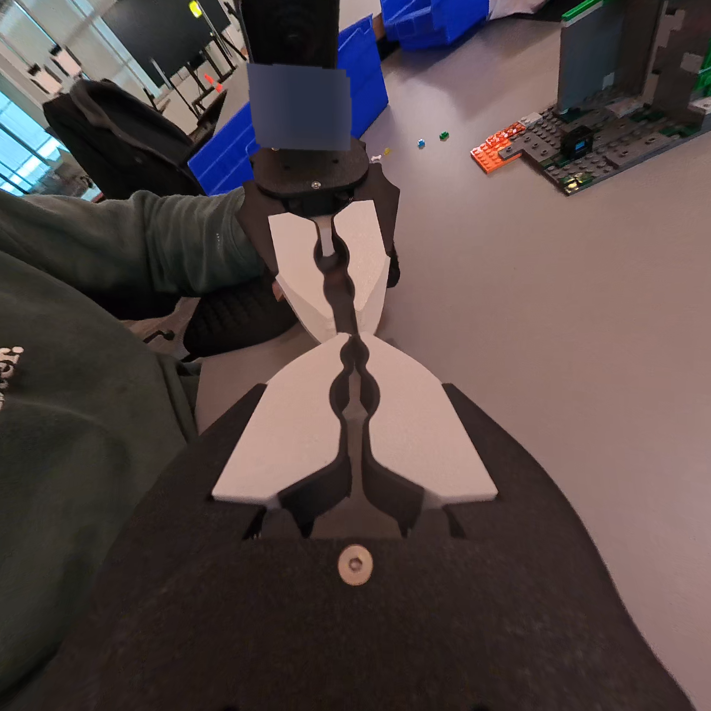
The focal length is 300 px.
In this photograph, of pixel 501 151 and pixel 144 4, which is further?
pixel 144 4

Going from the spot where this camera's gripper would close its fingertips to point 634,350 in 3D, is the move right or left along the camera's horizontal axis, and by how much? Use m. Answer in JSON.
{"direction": "right", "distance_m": 0.149}

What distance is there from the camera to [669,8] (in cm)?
19.2

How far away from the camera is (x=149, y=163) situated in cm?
105.4

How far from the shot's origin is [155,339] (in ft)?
5.973

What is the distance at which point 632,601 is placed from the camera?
11.7 cm

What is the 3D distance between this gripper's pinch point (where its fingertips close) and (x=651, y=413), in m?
0.147

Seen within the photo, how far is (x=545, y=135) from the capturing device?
27.1cm

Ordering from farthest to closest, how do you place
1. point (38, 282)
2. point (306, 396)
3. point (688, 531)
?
point (38, 282) > point (688, 531) > point (306, 396)

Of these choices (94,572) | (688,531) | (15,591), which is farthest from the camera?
(94,572)

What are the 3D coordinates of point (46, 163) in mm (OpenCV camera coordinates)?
(-4543, -2825, 4380)

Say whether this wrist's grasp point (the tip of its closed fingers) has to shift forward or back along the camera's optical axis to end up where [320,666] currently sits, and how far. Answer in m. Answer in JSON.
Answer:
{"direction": "back", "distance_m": 0.104}

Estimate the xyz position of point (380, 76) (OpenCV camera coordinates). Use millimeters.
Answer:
(38, -429, 458)

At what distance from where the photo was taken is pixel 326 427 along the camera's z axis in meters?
0.080

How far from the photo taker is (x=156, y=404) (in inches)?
10.75

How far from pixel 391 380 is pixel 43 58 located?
7314 millimetres

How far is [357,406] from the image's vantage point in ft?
0.728

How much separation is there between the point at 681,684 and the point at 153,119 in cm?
183.5

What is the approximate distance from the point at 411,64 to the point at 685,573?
2.436ft

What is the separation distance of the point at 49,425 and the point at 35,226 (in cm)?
22.7

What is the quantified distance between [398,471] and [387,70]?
779 mm

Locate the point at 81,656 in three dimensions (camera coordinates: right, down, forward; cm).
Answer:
(-4.0, 4.4, 4.3)

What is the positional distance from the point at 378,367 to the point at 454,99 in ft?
1.537

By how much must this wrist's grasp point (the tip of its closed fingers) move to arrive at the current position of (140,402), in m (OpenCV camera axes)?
(-0.194, 0.051, 0.124)

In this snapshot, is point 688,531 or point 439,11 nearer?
point 688,531

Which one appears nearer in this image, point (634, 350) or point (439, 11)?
point (634, 350)

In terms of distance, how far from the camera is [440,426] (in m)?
0.080
